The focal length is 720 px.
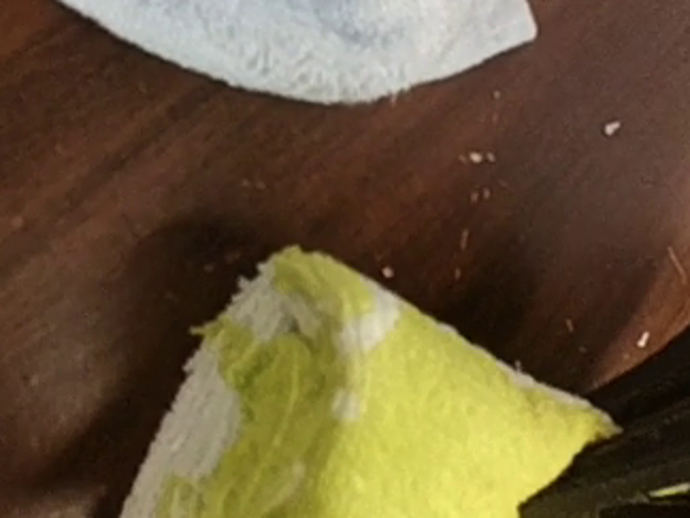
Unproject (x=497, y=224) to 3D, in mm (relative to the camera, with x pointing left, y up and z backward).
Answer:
(-34, 8, -158)

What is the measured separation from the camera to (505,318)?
0.525 feet

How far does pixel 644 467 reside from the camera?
4.61 inches

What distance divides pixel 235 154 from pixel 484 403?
0.056 metres

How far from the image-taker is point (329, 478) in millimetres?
88

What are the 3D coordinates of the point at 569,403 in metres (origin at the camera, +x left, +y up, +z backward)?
(-0.042, -0.027, -0.127)

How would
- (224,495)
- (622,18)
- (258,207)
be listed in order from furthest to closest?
1. (622,18)
2. (258,207)
3. (224,495)

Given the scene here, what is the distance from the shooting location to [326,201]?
128 millimetres

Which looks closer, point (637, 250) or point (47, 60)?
point (47, 60)

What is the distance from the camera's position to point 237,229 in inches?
4.57

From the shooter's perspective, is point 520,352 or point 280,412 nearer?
point 280,412

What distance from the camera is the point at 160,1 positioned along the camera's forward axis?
0.322 feet

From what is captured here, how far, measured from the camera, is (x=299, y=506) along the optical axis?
0.285 ft

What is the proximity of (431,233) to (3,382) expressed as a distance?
8.7cm

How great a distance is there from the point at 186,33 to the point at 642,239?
15.4 cm

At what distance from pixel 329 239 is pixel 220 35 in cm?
4.3

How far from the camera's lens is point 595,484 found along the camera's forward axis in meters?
0.121

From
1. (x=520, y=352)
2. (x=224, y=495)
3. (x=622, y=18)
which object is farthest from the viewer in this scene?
(x=622, y=18)

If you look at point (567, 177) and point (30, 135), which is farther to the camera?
point (567, 177)

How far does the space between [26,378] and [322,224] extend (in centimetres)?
5.7

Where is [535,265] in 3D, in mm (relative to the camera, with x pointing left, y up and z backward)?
(-46, -2, -167)

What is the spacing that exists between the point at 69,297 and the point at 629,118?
16.5 centimetres

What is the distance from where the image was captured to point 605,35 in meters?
0.189
